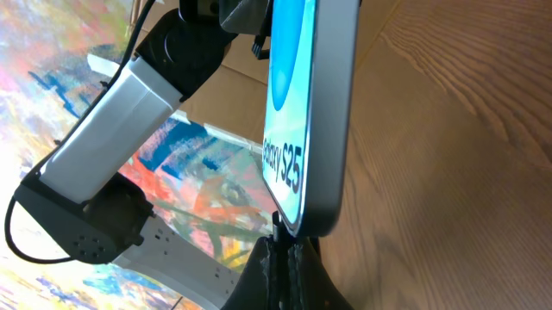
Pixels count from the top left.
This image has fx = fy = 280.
Query: How much left-right adjustment before the fingers are lined up with the phone?
Result: Right 7 millimetres.
